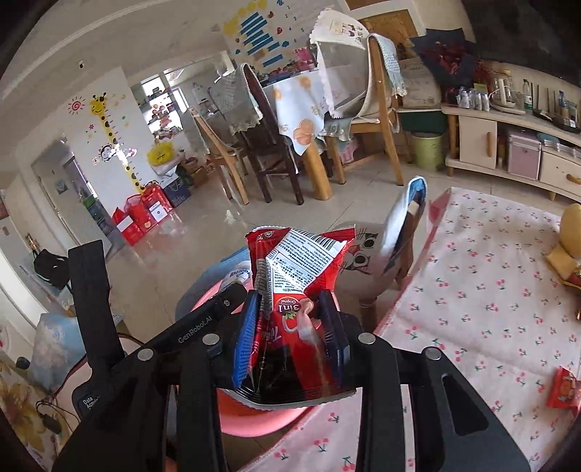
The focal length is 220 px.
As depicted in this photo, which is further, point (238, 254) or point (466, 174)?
point (466, 174)

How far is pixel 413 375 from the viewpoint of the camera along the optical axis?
61mm

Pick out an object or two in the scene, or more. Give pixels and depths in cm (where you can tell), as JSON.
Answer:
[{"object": "pink basin", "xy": [250, 421], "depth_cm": 14.4}, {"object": "red snack bag", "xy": [294, 268], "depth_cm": 11.9}, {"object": "cherry-print cloth", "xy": [490, 290]}, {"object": "cabinet", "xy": [477, 141]}, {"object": "green bin", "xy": [426, 150], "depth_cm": 113.8}, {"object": "small red packet", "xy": [563, 392]}]

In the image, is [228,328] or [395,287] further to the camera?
[395,287]

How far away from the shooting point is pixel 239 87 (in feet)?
3.07

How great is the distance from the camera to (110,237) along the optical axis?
2753 millimetres

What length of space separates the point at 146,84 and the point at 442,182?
443.3cm

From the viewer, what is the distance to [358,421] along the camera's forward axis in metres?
0.15

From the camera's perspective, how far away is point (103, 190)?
206.2 centimetres

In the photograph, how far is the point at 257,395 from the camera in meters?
0.08

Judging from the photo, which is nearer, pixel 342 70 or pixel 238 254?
pixel 238 254

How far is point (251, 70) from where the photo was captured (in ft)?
2.88

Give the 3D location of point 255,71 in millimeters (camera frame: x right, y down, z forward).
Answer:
(-397, -1828, 1895)

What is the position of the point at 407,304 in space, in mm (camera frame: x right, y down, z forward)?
(137, 75, 233)

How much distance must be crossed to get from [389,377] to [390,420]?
16mm

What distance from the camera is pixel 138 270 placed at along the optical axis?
5.665ft

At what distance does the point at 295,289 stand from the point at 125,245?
331.6cm

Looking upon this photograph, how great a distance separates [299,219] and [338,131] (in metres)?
0.58
